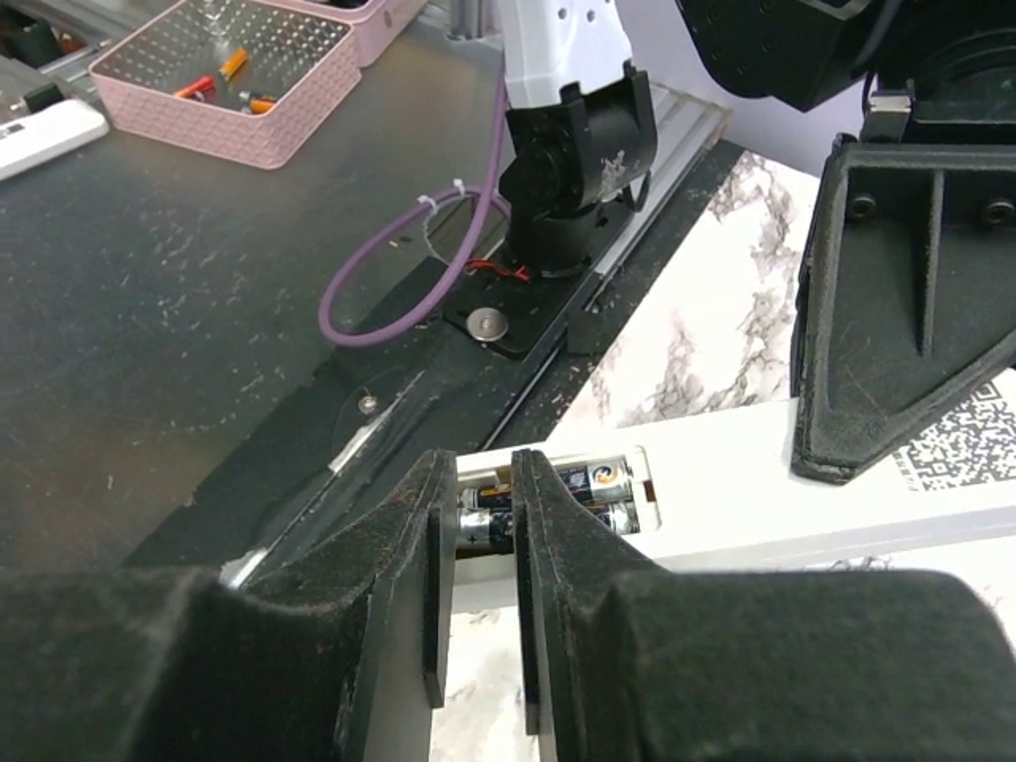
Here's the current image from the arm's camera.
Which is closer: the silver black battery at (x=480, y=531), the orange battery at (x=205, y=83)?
That would be the silver black battery.
